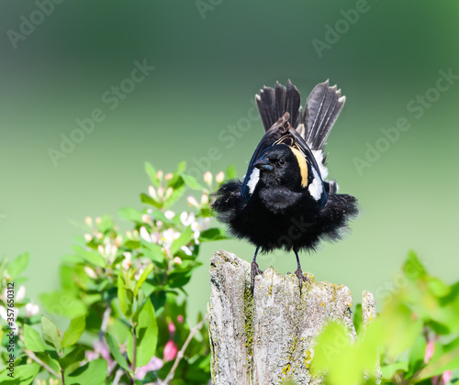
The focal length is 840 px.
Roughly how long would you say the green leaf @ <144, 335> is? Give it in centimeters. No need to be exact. I'd guess 4 cm.
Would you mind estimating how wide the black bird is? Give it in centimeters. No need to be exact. Roughly 10 cm.
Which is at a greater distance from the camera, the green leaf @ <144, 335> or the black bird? Farther: the black bird
